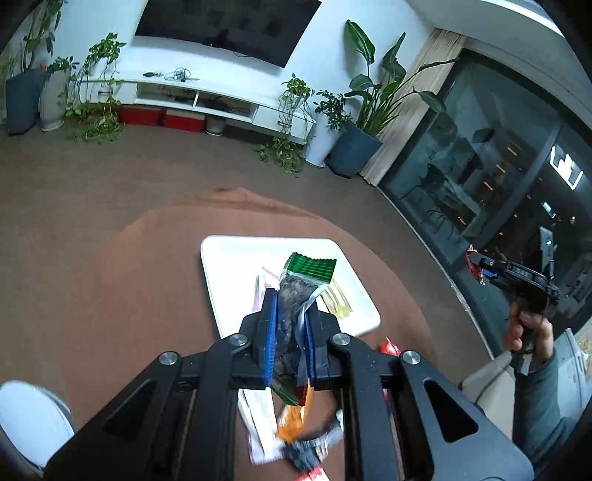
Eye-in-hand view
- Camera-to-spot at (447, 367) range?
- Approx. 112.0 centimetres.
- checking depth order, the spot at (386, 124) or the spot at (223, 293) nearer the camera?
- The spot at (223, 293).
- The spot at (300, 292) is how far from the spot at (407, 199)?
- Approx. 299.2 centimetres.
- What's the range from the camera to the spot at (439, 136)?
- Approx. 212.8 centimetres.
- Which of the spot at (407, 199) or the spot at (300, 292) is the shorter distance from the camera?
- The spot at (300, 292).
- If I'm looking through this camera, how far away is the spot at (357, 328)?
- Approx. 38.9 centimetres.
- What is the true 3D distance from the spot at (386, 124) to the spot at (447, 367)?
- Approx. 229.9 centimetres.
